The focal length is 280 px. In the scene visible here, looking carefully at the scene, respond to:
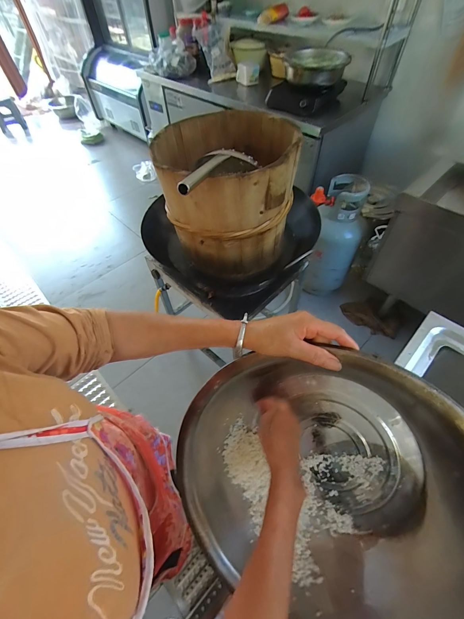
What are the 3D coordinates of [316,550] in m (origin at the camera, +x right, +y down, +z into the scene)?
(0.141, 0.402, 0.462)

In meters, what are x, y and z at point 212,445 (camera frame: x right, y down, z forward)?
(-0.033, 0.226, 0.461)

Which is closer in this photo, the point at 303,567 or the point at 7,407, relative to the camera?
the point at 7,407

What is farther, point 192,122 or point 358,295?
point 358,295

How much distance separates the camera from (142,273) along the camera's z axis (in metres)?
1.94

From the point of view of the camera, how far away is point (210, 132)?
2.652 feet

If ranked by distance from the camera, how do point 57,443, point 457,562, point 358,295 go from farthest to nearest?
point 358,295 > point 457,562 > point 57,443

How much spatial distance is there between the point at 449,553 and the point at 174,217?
2.630ft

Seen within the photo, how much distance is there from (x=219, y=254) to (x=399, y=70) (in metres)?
1.75

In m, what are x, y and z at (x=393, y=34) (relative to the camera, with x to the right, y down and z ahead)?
(0.841, -1.428, 1.439)

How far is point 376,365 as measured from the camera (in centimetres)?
30.4

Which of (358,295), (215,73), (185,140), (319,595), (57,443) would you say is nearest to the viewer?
(57,443)

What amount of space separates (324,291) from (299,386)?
1.20m

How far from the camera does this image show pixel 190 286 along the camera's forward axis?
97.9 cm

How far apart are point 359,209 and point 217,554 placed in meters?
1.33

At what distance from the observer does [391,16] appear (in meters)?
1.33

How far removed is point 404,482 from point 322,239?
3.739ft

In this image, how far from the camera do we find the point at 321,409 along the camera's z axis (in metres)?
0.47

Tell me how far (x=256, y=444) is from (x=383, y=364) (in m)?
0.31

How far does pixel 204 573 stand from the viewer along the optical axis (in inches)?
40.64

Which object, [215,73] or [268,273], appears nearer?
[268,273]

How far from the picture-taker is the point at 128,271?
192.2 centimetres

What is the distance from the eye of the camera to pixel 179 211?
71.8 centimetres
